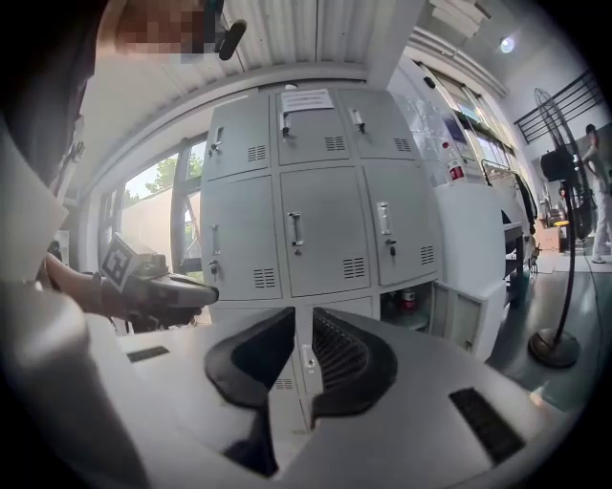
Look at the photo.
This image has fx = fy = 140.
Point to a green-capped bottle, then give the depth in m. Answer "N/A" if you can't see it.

N/A

Where in the image do you see a red-capped bottle, and how far from the camera (in m)? Answer "N/A" if you can't see it.

(408, 298), 0.58 m

